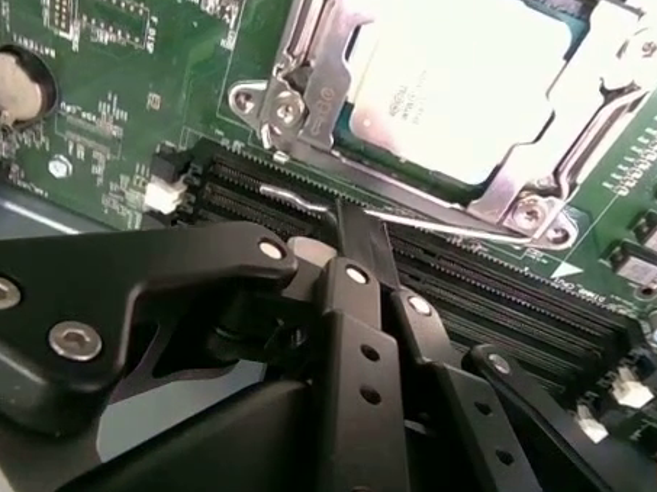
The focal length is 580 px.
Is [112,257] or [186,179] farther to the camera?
[186,179]

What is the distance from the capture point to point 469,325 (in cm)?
18.5

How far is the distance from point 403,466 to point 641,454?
0.555 feet

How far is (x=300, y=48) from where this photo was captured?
0.463ft

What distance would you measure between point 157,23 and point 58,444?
118 mm

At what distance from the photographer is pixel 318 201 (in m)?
0.170

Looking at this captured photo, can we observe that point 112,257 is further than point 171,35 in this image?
No

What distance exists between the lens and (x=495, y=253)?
0.170 m

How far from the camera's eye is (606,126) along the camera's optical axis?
0.453ft

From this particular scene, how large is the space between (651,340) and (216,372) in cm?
12.9

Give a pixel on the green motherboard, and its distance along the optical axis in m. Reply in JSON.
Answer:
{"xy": [124, 16], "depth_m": 0.152}

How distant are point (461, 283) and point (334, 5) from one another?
88mm

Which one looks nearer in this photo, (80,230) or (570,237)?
(570,237)

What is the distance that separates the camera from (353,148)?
154mm

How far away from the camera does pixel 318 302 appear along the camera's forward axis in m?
0.108

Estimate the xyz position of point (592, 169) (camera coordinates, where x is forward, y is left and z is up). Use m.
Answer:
(0.146, -0.066, 0.019)

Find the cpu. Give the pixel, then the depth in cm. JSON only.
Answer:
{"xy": [463, 67], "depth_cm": 13.5}

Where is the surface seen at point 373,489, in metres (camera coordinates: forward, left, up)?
(0.065, -0.005, -0.028)

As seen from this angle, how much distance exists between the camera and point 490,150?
0.476ft
